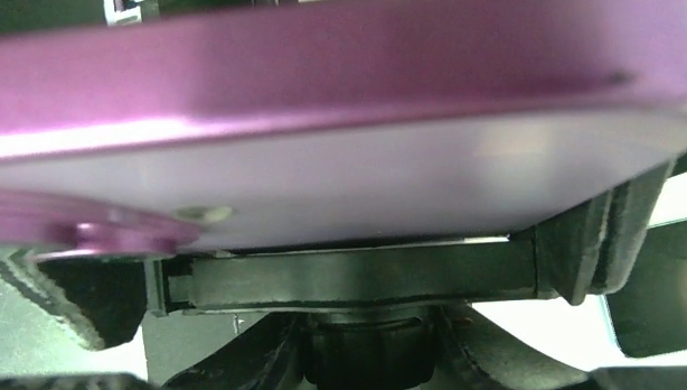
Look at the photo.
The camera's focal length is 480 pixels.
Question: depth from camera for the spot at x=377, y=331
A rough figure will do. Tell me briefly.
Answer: Roughly 4 inches from the viewpoint.

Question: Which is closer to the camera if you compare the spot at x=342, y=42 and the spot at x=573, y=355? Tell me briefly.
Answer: It looks like the spot at x=342, y=42 is nearer.

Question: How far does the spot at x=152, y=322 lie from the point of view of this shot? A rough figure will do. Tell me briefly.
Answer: Estimated at 13 inches.

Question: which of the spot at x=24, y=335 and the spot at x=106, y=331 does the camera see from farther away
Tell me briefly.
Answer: The spot at x=24, y=335 sits farther back.

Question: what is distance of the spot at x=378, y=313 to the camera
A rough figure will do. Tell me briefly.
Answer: Looks like 4 inches.

